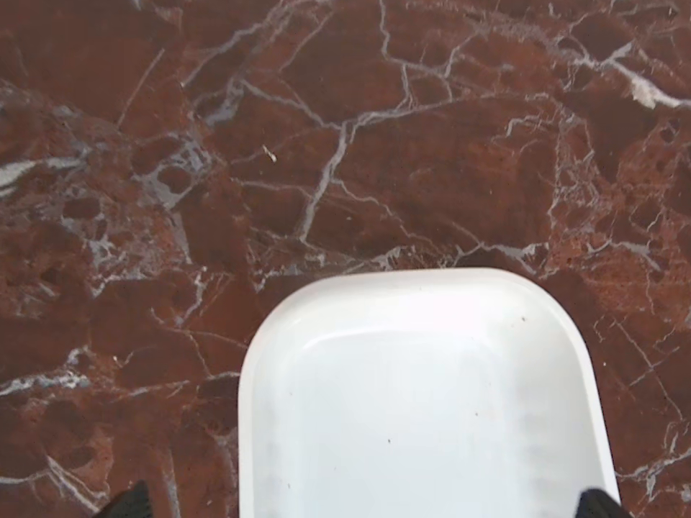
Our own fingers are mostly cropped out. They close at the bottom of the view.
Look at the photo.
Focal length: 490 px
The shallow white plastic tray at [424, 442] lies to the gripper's right.
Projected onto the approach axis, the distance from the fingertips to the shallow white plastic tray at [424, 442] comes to 5.2in.
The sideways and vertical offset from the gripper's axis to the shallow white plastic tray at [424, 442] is 1.4in right and 5.2in down.
